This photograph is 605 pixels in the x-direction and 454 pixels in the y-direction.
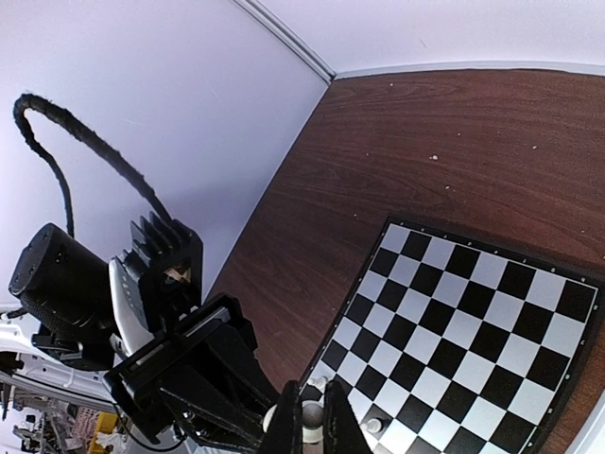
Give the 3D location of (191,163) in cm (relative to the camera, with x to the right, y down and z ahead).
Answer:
(-24.0, -12.7, 62.8)

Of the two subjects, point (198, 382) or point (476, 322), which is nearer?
point (198, 382)

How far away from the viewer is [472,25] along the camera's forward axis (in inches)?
14.60

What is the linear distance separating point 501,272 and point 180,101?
61.8cm

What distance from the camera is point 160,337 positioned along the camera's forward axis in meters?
0.167

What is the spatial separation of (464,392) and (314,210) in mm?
369

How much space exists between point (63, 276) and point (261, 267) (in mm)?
425

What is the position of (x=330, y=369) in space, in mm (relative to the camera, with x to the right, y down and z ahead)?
(28, 174, 359)

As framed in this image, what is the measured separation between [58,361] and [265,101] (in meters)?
0.636

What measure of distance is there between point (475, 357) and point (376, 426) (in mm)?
124

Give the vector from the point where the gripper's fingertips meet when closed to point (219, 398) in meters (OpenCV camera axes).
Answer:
(-0.045, 0.031, 0.046)

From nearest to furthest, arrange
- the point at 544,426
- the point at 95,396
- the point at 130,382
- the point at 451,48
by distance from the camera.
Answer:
the point at 130,382 < the point at 544,426 < the point at 451,48 < the point at 95,396

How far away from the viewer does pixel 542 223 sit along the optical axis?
0.269m

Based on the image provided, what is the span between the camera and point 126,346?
0.507 ft

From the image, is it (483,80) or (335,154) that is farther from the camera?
(335,154)

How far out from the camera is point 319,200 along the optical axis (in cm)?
53.9

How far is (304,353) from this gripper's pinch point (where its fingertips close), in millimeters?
348

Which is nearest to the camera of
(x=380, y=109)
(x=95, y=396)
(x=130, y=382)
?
(x=130, y=382)

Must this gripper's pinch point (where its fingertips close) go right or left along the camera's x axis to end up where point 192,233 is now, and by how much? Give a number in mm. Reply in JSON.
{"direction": "left", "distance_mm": 50}

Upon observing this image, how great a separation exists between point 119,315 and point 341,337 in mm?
279

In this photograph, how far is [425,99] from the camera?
463 millimetres

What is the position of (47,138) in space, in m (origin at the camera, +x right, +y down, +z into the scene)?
(-0.484, -0.160, 0.447)

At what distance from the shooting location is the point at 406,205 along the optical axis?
40.9 cm

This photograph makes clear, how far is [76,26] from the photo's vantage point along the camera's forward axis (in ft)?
1.362

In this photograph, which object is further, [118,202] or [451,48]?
[118,202]

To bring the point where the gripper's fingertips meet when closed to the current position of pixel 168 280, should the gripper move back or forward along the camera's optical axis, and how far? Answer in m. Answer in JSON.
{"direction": "forward", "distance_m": 0.034}

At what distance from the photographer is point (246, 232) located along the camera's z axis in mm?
667
